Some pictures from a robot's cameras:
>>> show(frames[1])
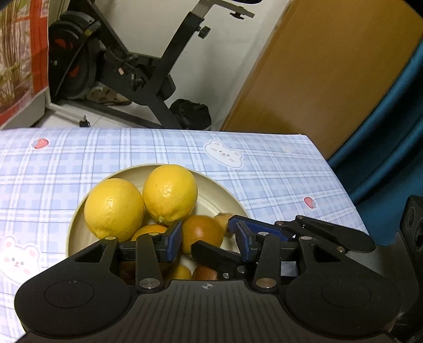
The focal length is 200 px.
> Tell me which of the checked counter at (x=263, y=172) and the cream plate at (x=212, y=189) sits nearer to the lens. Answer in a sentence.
Measured from the camera, the closer of the checked counter at (x=263, y=172) and the cream plate at (x=212, y=189) is the cream plate.
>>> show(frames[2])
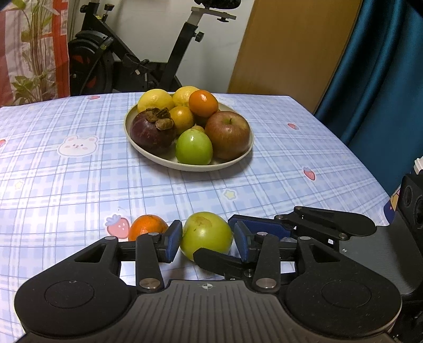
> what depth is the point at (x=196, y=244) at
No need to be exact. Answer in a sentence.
In this image, the depth of the point at (x=196, y=244) is roughly 14 centimetres.
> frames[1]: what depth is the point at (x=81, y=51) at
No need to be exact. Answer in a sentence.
Seen from the camera, the point at (x=81, y=51) lies at a depth of 61 centimetres.
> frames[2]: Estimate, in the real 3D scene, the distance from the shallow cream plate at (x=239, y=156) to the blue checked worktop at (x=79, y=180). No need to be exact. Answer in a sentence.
The straight-line distance between the shallow cream plate at (x=239, y=156) and the blue checked worktop at (x=79, y=180) is 20 centimetres.
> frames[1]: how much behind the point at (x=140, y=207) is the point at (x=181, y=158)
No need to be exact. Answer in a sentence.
The depth of the point at (x=181, y=158) exceeds that of the point at (x=140, y=207) by 11 centimetres.
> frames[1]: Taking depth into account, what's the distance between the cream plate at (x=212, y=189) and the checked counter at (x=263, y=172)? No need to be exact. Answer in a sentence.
In the real scene, the cream plate at (x=212, y=189) and the checked counter at (x=263, y=172) are separated by 12 centimetres, point to point.
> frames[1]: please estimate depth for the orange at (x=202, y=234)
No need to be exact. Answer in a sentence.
Seen from the camera, the orange at (x=202, y=234) lies at a depth of 16 centimetres.
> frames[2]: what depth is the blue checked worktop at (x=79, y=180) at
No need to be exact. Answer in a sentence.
The blue checked worktop at (x=79, y=180) has a depth from the camera of 20 centimetres.
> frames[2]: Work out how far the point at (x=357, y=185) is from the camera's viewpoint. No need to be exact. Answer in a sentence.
The point at (x=357, y=185) has a depth from the camera of 31 centimetres.
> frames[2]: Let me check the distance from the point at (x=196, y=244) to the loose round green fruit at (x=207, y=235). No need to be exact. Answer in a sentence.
Going straight from the point at (x=196, y=244) to the loose round green fruit at (x=207, y=235) covers 1 centimetre.
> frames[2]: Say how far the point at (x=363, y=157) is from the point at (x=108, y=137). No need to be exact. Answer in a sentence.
The point at (x=363, y=157) and the point at (x=108, y=137) sit about 62 centimetres from each other.
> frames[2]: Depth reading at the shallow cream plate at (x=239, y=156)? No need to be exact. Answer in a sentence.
The shallow cream plate at (x=239, y=156) has a depth from the camera of 25 centimetres.
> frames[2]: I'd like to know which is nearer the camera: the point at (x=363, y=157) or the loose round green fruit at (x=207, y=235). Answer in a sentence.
Out of the point at (x=363, y=157) and the loose round green fruit at (x=207, y=235), closest to the camera is the loose round green fruit at (x=207, y=235).
